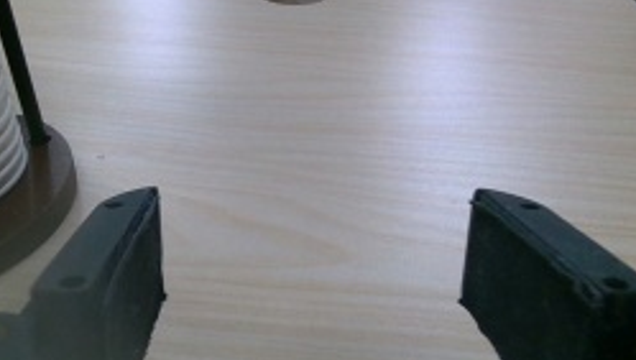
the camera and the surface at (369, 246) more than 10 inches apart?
no
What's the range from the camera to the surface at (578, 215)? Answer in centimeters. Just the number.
21.4
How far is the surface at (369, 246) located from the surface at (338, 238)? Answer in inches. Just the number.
0.4
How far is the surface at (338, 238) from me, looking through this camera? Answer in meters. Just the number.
0.193
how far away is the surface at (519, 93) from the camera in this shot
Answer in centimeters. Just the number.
29.6
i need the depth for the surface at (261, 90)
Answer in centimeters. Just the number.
28.3
